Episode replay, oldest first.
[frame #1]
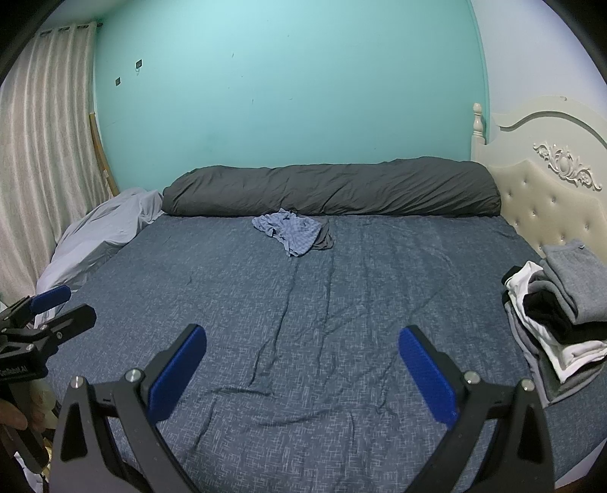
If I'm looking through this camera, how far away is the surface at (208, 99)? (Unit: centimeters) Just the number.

110.2

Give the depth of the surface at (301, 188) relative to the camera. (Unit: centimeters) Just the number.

104.2

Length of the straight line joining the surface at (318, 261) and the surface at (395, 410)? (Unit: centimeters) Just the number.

52.0

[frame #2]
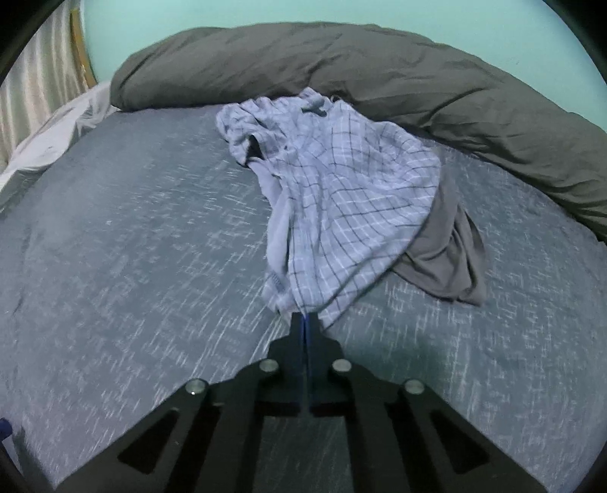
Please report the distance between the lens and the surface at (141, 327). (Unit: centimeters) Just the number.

13.5

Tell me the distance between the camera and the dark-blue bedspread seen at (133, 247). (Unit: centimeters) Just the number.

17.6

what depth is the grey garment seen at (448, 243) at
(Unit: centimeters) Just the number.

16.8

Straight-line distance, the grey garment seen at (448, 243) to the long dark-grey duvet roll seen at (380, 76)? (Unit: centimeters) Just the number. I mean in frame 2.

27.5

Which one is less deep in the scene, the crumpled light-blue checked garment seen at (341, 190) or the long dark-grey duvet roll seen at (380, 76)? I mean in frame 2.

crumpled light-blue checked garment

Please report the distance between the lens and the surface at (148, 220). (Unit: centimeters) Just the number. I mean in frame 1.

121.3

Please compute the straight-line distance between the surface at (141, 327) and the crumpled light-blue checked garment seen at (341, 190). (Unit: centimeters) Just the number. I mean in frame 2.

18.7

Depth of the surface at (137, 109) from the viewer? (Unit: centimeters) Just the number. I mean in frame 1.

113.2

